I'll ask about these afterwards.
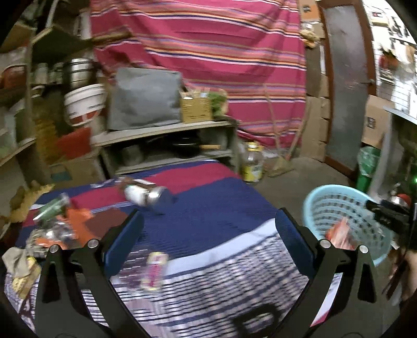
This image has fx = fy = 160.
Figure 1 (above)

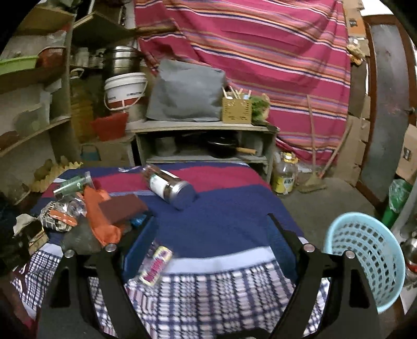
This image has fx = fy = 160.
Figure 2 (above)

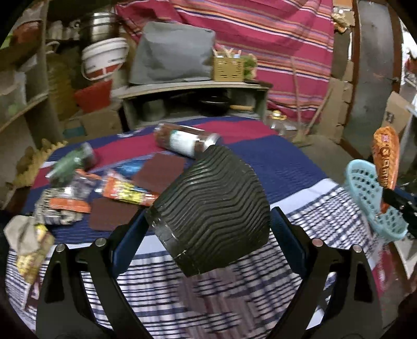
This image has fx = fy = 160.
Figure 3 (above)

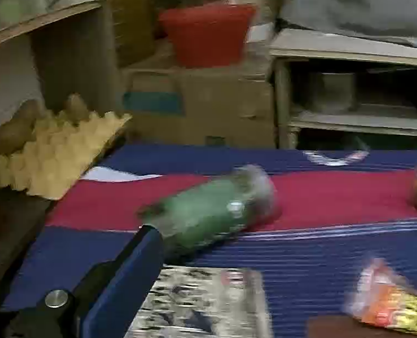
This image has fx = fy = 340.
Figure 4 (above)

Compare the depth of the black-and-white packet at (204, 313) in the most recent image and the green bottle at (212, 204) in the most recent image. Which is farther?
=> The green bottle.
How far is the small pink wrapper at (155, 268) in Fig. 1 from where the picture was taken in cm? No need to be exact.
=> 20 cm.
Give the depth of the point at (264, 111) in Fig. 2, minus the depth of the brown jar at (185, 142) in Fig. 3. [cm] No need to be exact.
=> 64 cm.
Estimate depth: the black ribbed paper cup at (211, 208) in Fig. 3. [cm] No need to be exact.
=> 9 cm.
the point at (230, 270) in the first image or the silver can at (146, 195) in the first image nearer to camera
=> The point at (230, 270) in the first image.
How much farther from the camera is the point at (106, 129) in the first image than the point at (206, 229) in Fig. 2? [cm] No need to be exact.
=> 62 cm.
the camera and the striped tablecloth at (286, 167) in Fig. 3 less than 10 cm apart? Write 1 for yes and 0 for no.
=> 0
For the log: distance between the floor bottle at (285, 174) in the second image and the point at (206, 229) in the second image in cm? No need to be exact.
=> 99 cm.
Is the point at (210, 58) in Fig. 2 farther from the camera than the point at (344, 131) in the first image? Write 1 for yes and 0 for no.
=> 0
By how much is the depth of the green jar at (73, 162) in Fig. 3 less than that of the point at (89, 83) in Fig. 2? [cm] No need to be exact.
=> 47 cm.
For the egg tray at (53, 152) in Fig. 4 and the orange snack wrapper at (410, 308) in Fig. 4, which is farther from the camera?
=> The egg tray.
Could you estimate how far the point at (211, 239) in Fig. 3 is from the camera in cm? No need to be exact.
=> 8 cm.
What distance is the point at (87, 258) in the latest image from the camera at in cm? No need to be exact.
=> 33 cm.
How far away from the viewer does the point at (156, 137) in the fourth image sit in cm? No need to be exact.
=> 78 cm.
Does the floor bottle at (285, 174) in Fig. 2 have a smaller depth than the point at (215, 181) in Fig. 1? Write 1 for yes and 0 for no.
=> 0
